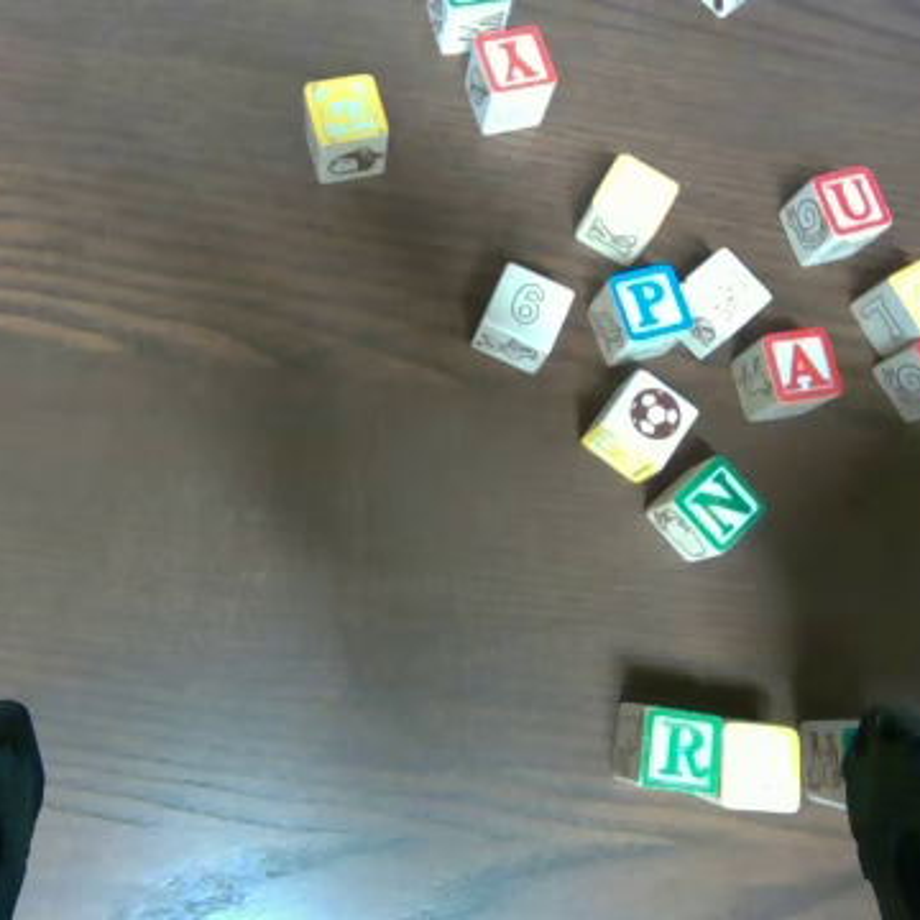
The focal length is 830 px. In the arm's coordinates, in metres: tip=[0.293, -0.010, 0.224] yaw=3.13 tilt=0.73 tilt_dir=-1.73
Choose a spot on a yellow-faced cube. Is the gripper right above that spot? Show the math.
Yellow-faced cube: at (760, 765)
Spot straight below the gripper: (348, 704)
Offset right in the picture ≈ 0.149 m
Offset up in the picture ≈ -0.020 m
Picture right, in the arm's axes = (cos(yaw), sin(yaw)) = (cos(3.13), sin(3.13)) = (-1.000, 0.012)
Picture up, in the arm's axes = (-sin(yaw), cos(yaw)) = (-0.012, -1.000)
Move = offset right × picture right + offset up × picture up = 0.149 × (-1.000, 0.012) + (-0.020) × (-0.012, -1.000) = (-0.149, 0.022) m
Target = tip + move = (0.293, -0.010) + (-0.149, 0.022) = (0.144, 0.012) m
Distance to move = √((-0.149)² + 0.022²) = 0.151 m
Lined up (within 0.02 m)? 0.151 ≥ 0.02, so no
